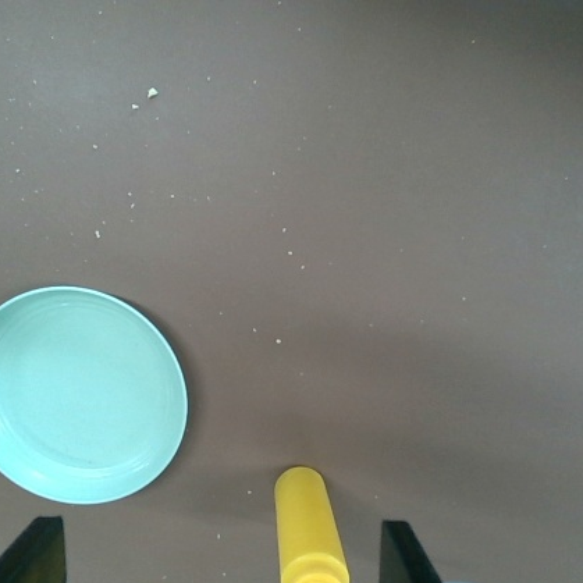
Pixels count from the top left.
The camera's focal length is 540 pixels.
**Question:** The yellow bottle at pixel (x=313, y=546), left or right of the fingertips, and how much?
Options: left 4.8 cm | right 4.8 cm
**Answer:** right 4.8 cm

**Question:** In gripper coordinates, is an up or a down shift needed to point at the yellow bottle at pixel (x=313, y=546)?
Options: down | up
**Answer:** down

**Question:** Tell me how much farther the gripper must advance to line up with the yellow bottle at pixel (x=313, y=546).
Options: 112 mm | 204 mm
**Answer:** 204 mm

